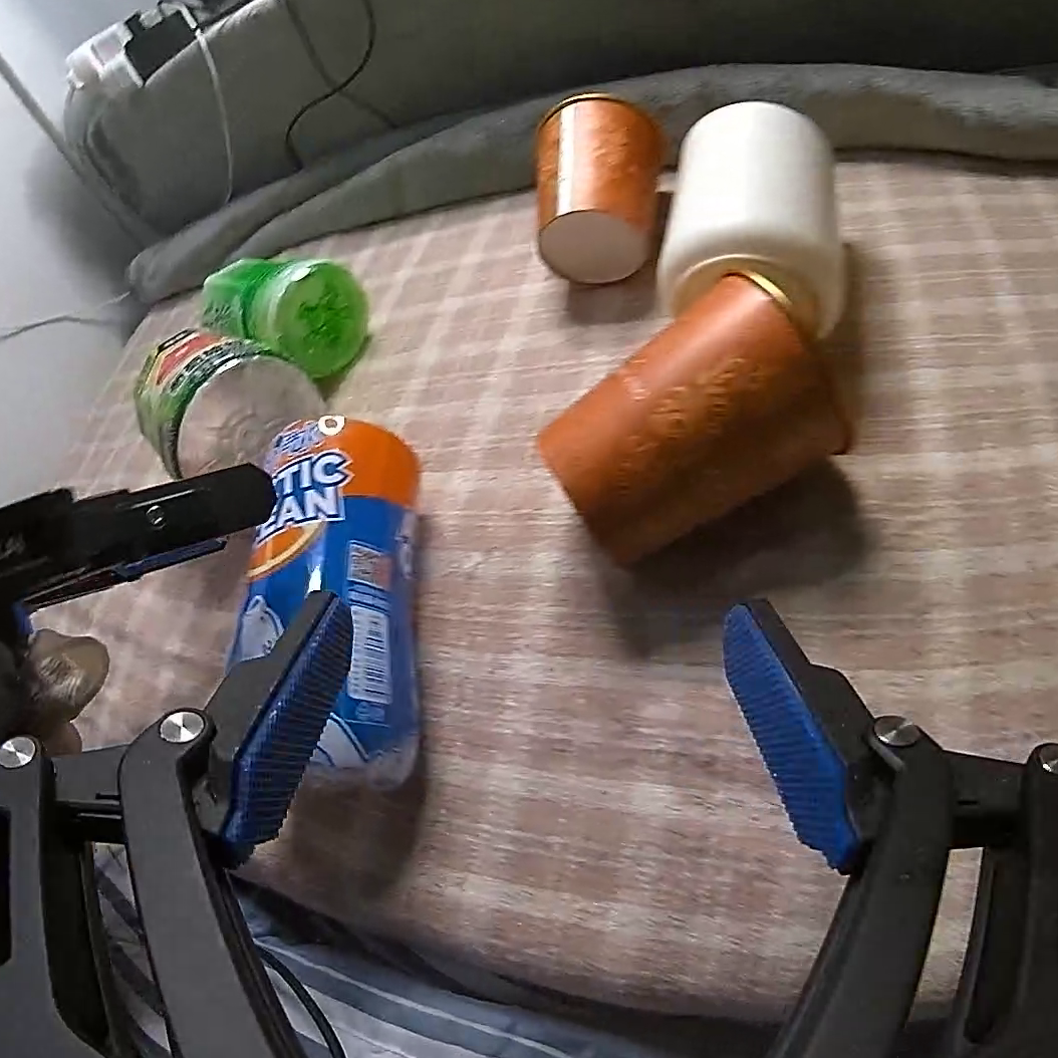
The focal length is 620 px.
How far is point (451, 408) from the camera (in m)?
0.287
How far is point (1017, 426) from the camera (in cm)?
17.4
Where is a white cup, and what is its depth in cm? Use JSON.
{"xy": [755, 187], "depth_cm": 19.7}
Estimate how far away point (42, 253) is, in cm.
46.6
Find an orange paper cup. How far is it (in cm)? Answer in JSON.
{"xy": [727, 405], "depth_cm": 16.2}
